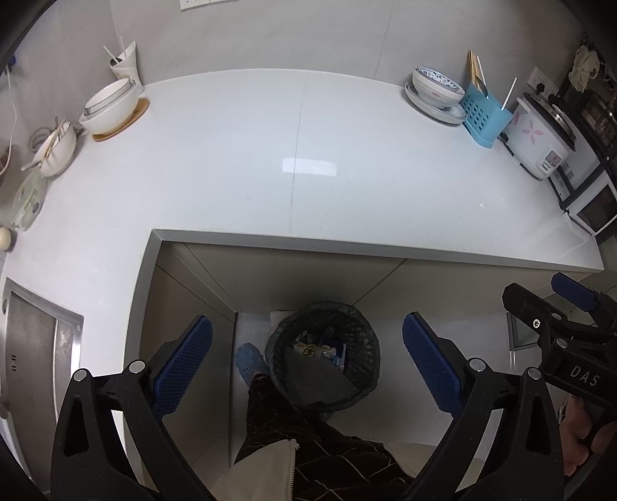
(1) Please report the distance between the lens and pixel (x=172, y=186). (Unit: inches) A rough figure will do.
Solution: Roughly 13 inches from the viewpoint.
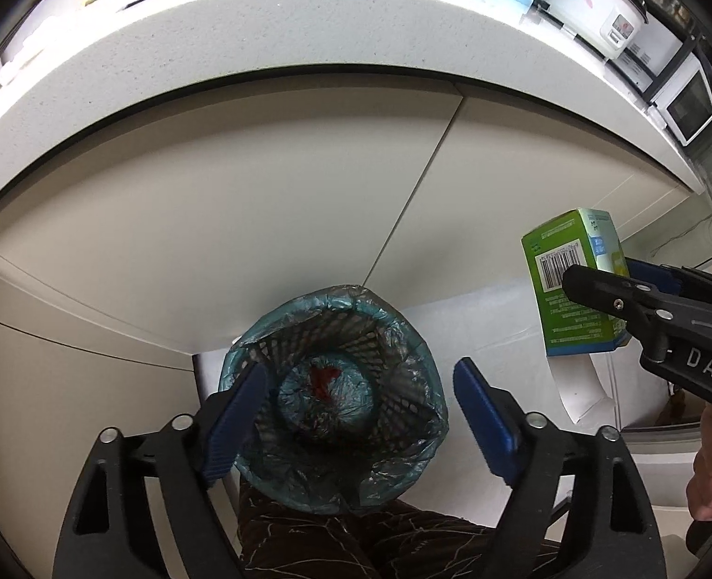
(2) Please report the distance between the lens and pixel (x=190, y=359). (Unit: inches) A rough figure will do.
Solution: Roughly 25 inches from the viewpoint.
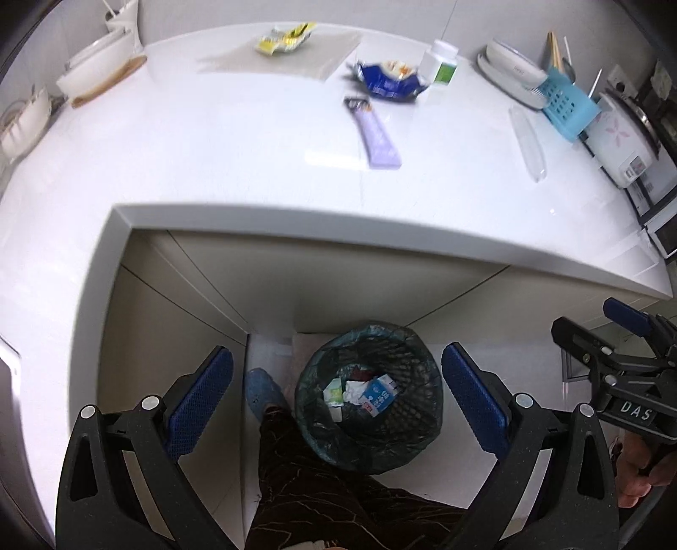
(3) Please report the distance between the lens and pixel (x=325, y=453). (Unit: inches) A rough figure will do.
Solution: Roughly 15 inches from the viewpoint.
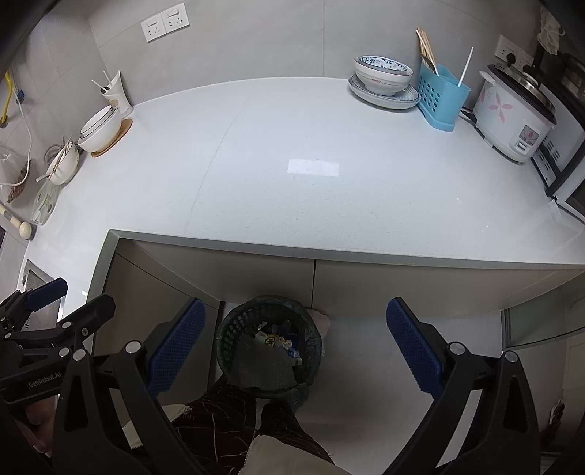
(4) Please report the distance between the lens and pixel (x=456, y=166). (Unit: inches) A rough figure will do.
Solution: Roughly 14 inches from the viewpoint.
